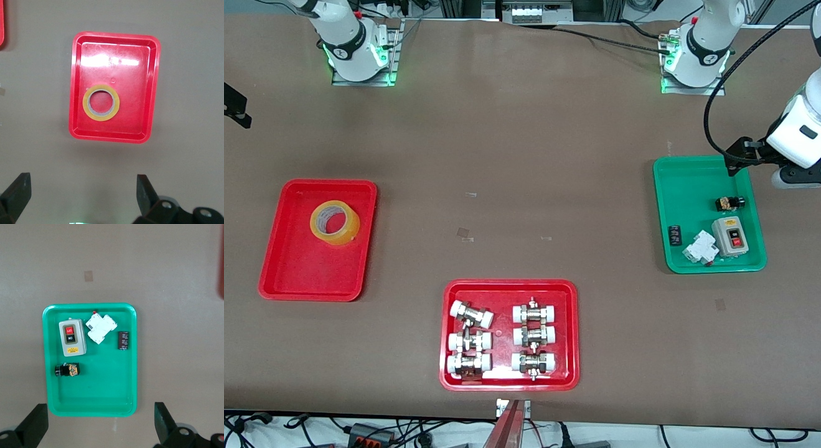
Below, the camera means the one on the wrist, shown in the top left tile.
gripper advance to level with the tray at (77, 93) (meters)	0.43
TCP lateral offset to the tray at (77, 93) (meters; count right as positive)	-0.05
